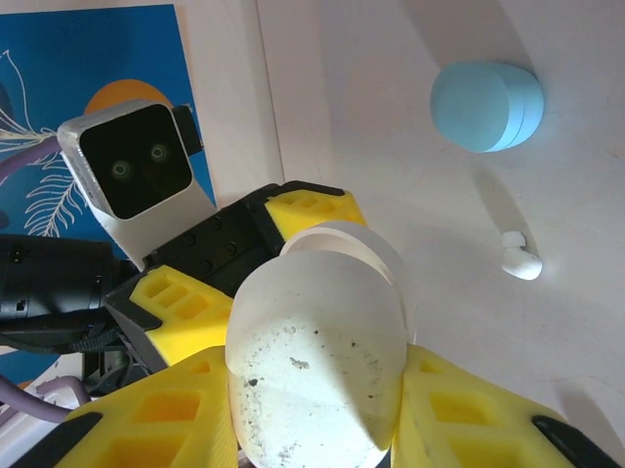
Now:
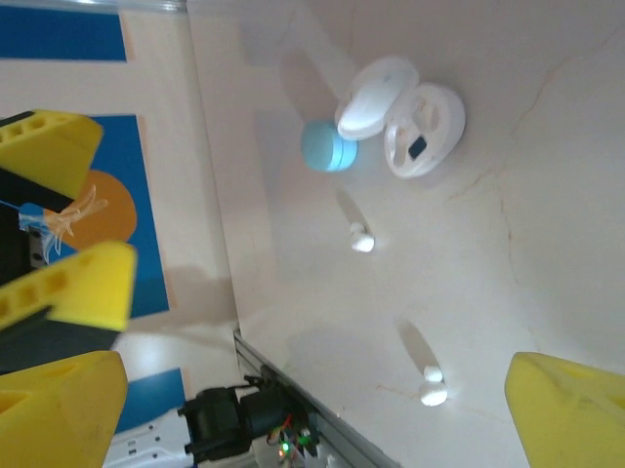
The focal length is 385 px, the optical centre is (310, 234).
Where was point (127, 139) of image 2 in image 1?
[166, 39]
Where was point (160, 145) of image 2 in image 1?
[206, 46]
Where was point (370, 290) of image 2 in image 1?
[514, 319]
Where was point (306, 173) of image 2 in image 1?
[420, 126]
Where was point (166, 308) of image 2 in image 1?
hidden
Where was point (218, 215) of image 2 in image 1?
[274, 133]
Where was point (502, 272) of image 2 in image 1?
out of view
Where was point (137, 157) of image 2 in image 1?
[179, 62]
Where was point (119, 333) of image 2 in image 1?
out of view
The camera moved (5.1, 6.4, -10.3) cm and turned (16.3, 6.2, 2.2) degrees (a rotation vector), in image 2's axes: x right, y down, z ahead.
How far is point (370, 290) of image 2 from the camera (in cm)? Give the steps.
Match in image 1: (514, 319)
Lens distortion: small
With the camera's turn undone = (514, 319) rotated by (-16.3, -6.2, -2.2) degrees = (487, 429)
Disparity in y = 429 − 290 = 139 px
Pixels from centre = 429 − 234 = 195 px
Depth = (focal length × move down − pixels from centre × move ahead) / disparity = (385 × 6.4 − 195 × (-10.3)) / 139 = (2464 − (-2008.5)) / 139 = 4472.5 / 139 = 32.2 cm
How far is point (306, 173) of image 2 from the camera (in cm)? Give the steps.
Match in image 1: (420, 126)
Lens distortion: small
With the camera's turn undone = (420, 126) rotated by (-16.3, -6.2, -2.2) degrees = (371, 236)
Disparity in x = 371 − 306 = 65 px
Pixels from centre = 371 − 310 = 61 px
Depth = (focal length × move right − pixels from centre × move ahead) / disparity = (385 × 5.1 − 61 × (-10.3)) / 65 = (1963.5 − (-628.3)) / 65 = 2591.8 / 65 = 39.9 cm
